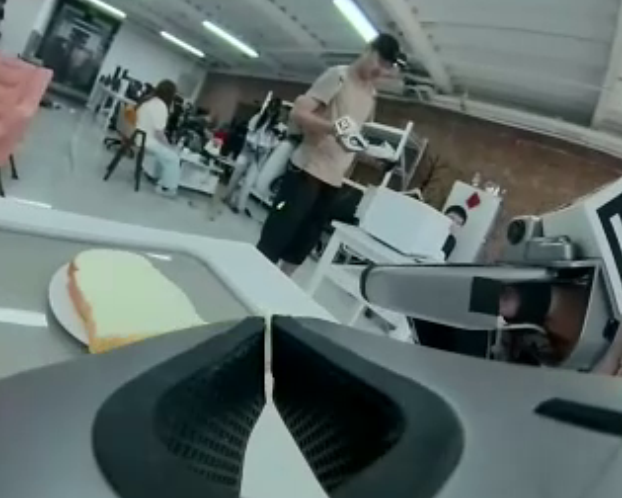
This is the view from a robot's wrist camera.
Operator: Checking: how far is the point at (68,56) from my camera right now?
(a) 1.7 m
(b) 3.5 m
(c) 7.0 m
Robot: (b)
Operator: Which is closer: the point at (380,212), the point at (235,212)?
(a) the point at (235,212)
(b) the point at (380,212)
Robot: (b)
Operator: how far away is the point at (478,131) from the camera in this shot
(a) 3.5 m
(b) 5.1 m
Robot: (a)
